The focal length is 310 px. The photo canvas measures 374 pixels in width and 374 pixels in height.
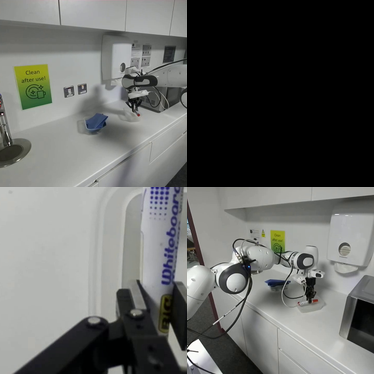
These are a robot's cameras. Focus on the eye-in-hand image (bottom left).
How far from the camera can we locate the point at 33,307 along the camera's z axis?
26.7 centimetres

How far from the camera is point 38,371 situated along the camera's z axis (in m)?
0.10

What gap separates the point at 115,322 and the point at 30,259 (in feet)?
0.46

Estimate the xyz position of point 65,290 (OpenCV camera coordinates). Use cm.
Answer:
(-2.3, 0.8, 25.6)

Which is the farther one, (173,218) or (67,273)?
(67,273)

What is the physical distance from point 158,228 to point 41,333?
0.16 m

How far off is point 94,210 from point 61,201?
26mm

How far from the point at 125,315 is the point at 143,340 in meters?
0.03

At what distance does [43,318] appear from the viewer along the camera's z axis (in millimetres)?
269

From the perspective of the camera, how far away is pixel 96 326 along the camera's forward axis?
11.9cm

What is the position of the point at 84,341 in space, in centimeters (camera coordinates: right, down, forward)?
(-0.3, 2.2, 11.1)

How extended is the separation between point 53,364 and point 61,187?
160 millimetres

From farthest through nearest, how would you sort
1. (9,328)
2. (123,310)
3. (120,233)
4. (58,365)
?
(9,328) > (120,233) > (123,310) > (58,365)

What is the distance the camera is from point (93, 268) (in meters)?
0.24

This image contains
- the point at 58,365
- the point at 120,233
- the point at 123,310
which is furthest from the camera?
the point at 120,233

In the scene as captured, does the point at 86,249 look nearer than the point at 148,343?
No

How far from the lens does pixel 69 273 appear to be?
25.0 centimetres

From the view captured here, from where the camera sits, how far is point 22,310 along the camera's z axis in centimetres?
27.0

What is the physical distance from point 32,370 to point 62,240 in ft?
0.51

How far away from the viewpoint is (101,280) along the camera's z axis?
0.25 m

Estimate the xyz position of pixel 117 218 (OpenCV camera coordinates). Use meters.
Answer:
(0.018, -0.046, 0.228)

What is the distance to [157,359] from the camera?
0.10m
